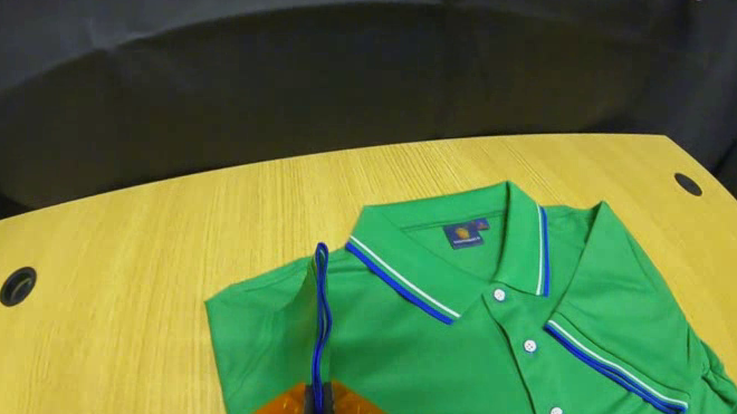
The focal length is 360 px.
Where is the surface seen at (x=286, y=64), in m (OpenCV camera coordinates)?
(-0.065, -0.140, 0.277)

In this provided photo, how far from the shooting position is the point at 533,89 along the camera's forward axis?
354mm

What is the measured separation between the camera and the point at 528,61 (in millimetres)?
324

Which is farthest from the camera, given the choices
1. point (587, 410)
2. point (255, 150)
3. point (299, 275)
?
point (255, 150)

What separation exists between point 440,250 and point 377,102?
172 mm

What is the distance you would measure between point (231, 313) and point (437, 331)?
130mm

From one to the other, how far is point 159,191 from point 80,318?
16.5 cm

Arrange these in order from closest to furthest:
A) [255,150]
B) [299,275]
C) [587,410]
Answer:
1. [587,410]
2. [299,275]
3. [255,150]

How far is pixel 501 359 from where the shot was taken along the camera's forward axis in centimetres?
18.0

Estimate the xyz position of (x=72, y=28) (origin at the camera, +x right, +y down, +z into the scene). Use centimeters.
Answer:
(-23.7, -18.7, 18.5)

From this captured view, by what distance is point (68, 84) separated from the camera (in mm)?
216

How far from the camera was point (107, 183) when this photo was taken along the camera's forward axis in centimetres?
30.6

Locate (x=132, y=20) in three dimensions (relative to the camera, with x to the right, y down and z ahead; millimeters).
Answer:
(-181, -182, 205)

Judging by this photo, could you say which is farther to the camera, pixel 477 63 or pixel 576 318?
pixel 477 63

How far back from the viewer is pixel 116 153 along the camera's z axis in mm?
285

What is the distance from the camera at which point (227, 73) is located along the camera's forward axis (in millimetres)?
268

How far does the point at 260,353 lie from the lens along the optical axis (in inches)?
7.24

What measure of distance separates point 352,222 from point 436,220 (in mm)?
66

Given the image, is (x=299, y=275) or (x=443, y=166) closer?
(x=299, y=275)

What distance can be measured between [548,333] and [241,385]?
0.189m

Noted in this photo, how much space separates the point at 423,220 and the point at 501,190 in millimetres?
85

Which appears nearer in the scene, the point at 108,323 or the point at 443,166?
the point at 108,323

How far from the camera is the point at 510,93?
0.351 meters
